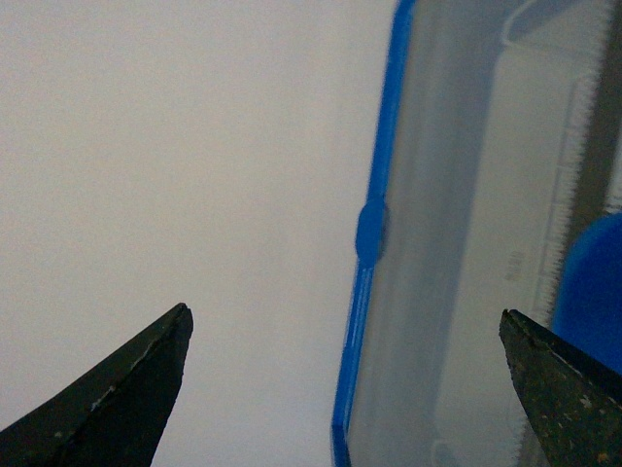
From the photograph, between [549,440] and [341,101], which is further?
[341,101]

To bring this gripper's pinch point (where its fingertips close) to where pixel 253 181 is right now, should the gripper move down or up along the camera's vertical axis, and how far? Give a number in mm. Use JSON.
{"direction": "up", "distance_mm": 95}

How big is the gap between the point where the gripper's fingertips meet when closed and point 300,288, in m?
0.420

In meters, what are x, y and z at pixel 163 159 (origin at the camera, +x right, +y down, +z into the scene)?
(-0.180, -0.098, 0.473)

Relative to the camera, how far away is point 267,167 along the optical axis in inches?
19.52

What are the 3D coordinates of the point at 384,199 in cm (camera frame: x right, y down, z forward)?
(8.3, -4.4, 43.5)

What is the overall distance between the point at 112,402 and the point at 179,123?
456mm

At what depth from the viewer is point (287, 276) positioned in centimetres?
51.5

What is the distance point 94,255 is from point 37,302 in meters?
0.093

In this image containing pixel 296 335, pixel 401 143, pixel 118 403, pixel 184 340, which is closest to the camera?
pixel 118 403

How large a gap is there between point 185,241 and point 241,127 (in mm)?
160

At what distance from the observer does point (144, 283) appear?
489mm

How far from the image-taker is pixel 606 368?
2.96 inches

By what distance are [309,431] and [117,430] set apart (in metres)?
0.530

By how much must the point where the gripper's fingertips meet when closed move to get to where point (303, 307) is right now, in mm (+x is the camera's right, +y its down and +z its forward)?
(-18, 71, 421)

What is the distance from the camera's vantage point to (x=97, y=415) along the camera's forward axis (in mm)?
63

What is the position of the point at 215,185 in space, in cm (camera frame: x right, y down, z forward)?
(-12.0, -6.7, 48.7)

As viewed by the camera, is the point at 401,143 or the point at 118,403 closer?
the point at 118,403

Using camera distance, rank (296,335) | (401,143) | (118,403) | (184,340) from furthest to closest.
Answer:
(296,335) > (401,143) > (184,340) > (118,403)

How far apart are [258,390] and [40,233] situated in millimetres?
338

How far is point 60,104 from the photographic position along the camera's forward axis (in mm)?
452

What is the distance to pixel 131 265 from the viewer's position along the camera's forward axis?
1.592 feet

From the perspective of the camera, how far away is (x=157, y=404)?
8.2cm

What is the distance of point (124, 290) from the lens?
0.488 metres

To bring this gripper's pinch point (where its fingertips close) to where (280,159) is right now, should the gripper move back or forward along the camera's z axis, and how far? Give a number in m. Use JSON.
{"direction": "forward", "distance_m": 0.396}

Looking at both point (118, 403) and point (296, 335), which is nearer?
point (118, 403)

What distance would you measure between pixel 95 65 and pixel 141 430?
496 mm
